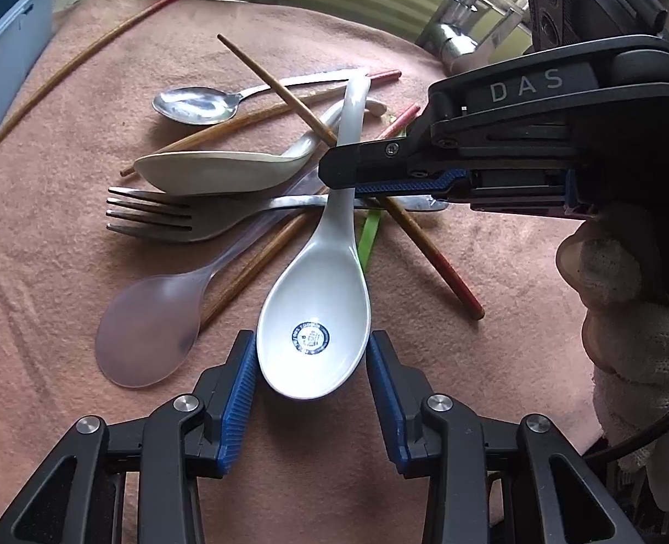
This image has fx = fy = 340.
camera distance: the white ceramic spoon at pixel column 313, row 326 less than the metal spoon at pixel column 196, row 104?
yes
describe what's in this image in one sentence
A black gripper with blue pads is over a pile of spoons, chopsticks and a fork on a pinkish-brown cloth, while another gripper marked DAS holds a white spoon by its handle.
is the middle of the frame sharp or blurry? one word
Sharp
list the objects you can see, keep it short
white spoons, metal spoon, translucent spoon, fork, chopsticks, grippers, gloved hand, cloth
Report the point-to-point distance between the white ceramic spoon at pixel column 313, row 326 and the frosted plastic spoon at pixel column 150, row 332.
The Euclidean distance from the white ceramic spoon at pixel column 313, row 326 to the frosted plastic spoon at pixel column 150, row 332 measures 6.3 centimeters.
